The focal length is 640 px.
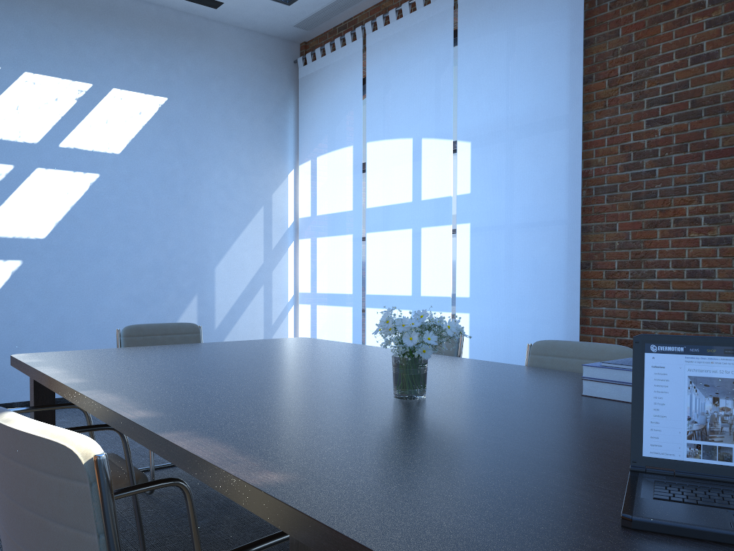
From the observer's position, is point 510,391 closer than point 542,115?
Yes

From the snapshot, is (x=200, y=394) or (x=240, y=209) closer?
(x=200, y=394)

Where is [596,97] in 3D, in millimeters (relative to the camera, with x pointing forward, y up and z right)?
(4460, 1429, 1613)

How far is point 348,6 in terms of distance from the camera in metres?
6.46

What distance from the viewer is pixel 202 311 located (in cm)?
684

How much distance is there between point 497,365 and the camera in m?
2.93

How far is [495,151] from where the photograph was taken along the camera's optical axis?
16.7 ft

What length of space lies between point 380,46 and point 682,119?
3.17 metres

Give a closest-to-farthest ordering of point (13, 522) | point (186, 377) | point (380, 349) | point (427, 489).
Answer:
point (427, 489)
point (13, 522)
point (186, 377)
point (380, 349)

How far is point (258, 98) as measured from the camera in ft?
23.6

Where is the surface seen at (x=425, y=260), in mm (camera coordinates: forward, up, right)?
(5753, 369, 529)

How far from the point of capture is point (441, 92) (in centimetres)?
555

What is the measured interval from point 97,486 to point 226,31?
22.2ft

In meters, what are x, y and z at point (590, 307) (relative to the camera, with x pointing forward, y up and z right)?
(4.53, -0.05, 1.59)

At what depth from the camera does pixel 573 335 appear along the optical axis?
455 cm

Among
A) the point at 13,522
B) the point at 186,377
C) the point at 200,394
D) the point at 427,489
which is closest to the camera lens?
the point at 427,489

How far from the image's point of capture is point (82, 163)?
6.06 m

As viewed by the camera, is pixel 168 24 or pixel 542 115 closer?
pixel 542 115

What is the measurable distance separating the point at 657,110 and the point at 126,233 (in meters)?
4.85

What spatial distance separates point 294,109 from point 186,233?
6.63ft

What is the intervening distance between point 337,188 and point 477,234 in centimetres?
209

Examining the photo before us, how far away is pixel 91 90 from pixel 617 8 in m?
4.69

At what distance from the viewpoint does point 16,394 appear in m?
5.76
